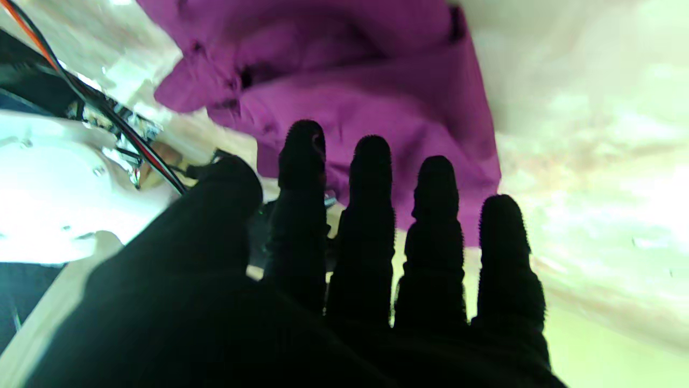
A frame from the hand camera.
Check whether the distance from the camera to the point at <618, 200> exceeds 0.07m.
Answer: Yes
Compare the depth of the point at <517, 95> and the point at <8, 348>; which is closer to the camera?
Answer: point at <517, 95>
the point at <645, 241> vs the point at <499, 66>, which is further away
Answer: point at <645, 241>
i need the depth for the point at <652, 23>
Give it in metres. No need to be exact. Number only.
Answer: 0.08
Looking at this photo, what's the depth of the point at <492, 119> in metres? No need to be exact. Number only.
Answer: 0.14
